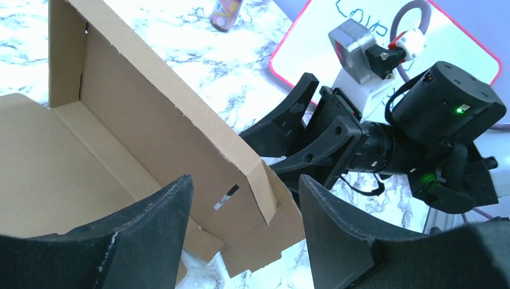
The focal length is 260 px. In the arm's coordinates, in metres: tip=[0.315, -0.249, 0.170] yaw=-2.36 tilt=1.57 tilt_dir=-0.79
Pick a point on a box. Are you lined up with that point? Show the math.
Box: pixel (128, 132)
Where the gripper would land if lowered straight down: (170, 257)
Gap right in the image ≈ -0.075 m
Gap up in the image ≈ 0.105 m
Image right, in the arm's axes = (cos(yaw), sin(yaw)) = (cos(-2.36), sin(-2.36)) = (-0.710, -0.704)
Image up, in the arm's axes = (-sin(yaw), cos(yaw)) = (0.704, -0.710)
Move = gap right × image right + gap up × image up = -0.075 × (-0.710, -0.704) + 0.105 × (0.704, -0.710) = (0.127, -0.022) m
New position = tip + move = (0.315, -0.249) + (0.127, -0.022) = (0.442, -0.271) m
Distance to move = √(0.127² + (-0.022)²) = 0.129 m
Lined up (within 0.02 m)? 0.129 ≥ 0.02, so no
